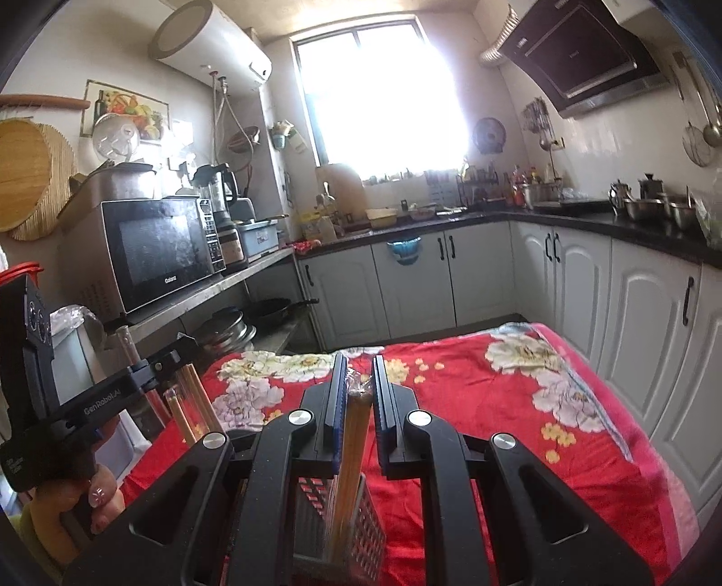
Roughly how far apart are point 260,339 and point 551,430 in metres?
1.135

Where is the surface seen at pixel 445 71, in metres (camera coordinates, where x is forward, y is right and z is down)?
(1.569, 0.683, -1.776)

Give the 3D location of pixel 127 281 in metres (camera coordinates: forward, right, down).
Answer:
(0.448, -0.502, -0.032)

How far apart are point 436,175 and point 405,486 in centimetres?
199.4

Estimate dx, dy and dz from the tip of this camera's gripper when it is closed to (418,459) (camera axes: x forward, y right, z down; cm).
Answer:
(-6.6, 1.5, 0.7)

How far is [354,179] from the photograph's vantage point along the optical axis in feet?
6.192

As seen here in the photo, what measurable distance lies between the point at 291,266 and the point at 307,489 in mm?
1402

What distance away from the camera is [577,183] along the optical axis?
1.191 metres

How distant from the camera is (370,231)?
1627mm

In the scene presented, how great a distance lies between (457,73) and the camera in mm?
1556

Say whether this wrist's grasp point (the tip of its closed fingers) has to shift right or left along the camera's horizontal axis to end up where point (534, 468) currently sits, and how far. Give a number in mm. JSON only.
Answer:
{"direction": "right", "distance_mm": 44}

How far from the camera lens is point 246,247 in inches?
43.90

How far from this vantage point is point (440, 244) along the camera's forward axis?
144.1 centimetres

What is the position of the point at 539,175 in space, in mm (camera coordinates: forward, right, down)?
(1534, 1297, -865)

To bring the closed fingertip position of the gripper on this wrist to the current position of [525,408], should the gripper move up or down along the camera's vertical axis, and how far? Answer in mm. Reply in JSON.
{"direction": "down", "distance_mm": 116}

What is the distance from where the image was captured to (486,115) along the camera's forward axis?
63.77 inches

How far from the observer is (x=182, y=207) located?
26.04 inches

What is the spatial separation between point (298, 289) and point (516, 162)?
71.69 inches

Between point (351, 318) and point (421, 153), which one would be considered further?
point (421, 153)

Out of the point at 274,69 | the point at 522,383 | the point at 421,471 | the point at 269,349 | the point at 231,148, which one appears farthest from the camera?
the point at 274,69

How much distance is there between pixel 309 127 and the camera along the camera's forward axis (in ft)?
5.943

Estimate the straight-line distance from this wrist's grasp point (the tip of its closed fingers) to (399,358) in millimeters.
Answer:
393

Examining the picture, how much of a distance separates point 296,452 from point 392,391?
1.67 inches

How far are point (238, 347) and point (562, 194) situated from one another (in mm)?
1798

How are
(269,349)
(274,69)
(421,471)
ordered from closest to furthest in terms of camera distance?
(421,471) < (269,349) < (274,69)

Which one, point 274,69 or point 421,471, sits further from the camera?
point 274,69

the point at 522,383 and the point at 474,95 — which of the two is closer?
the point at 522,383
